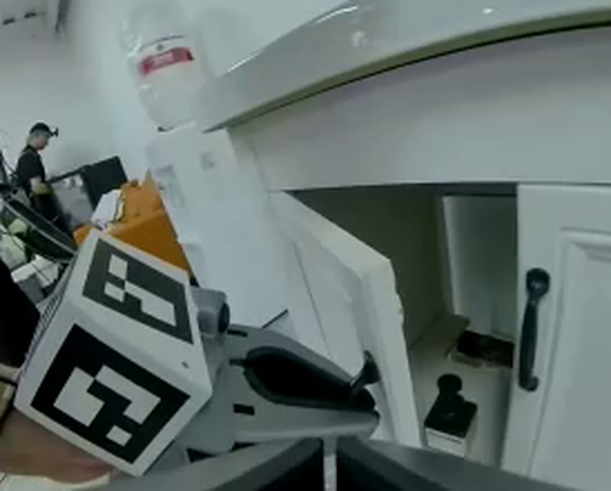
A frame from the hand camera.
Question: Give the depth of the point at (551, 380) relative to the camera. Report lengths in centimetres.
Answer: Maybe 23.9 centimetres.

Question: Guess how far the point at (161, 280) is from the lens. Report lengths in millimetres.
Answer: That's 178 millimetres.

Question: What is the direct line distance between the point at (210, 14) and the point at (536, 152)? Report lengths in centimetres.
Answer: They're about 135.4 centimetres apart.

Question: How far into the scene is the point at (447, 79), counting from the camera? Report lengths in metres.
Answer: I'd say 0.212 metres.

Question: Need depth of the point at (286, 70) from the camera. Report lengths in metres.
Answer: It's roughly 0.272 metres from the lens.

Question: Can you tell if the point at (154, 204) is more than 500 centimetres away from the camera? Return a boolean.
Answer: false

